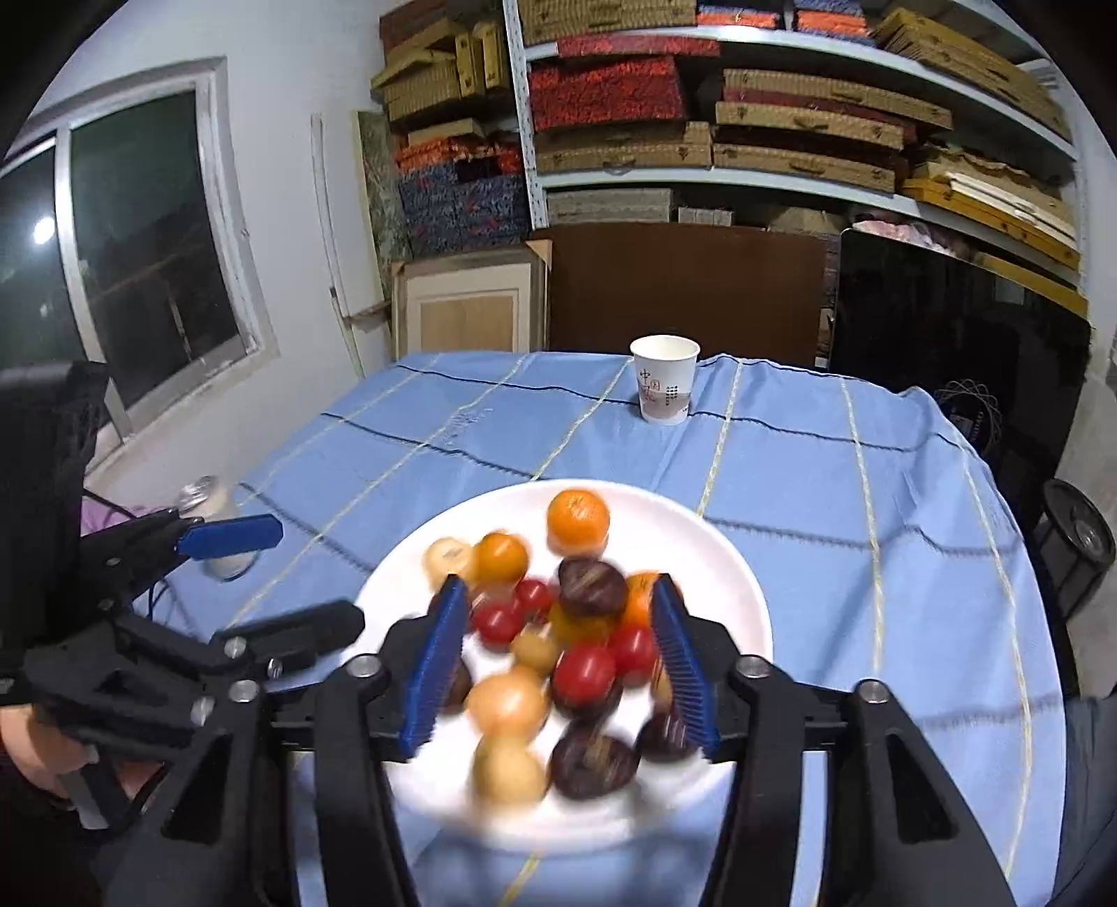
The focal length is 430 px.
To grasp the paper cup, what opening width is needed? (Unit: inches) Leave out the unit.
2.4
What distance is the paper cup from the camera at? (Unit: inches) Leave out the unit.
16.8
Camera-wise, the lidded jar or the white plate, which is closer?
white plate
